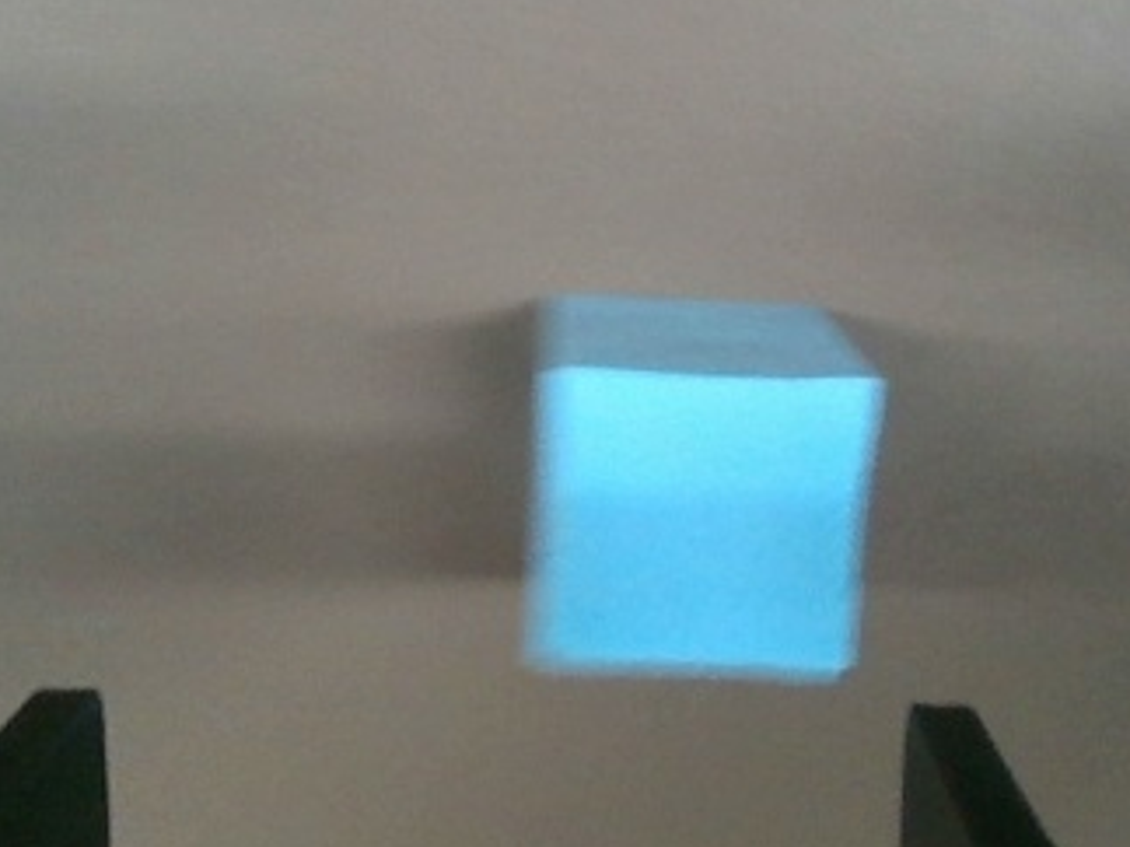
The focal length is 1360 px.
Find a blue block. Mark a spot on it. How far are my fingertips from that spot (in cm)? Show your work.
Where the fingertips would meet: pixel (506, 780), depth ≈ 16.4 cm
Blue block: pixel (701, 530), depth ≈ 25.2 cm
Ahead = object depth - fingertip depth = 25.2 - 16.4 = 8.8 cm
Right of the fingertips ≈ 3.1 cm
Down from the fingertips ≈ -1.3 cm
Straight-line distance = √(ahead² + right² + down²) = √(8.8² + 3.1² + (-1.3)²) = 9.4 cm
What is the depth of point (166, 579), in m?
0.314
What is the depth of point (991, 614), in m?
0.319
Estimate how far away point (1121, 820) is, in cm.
33.0
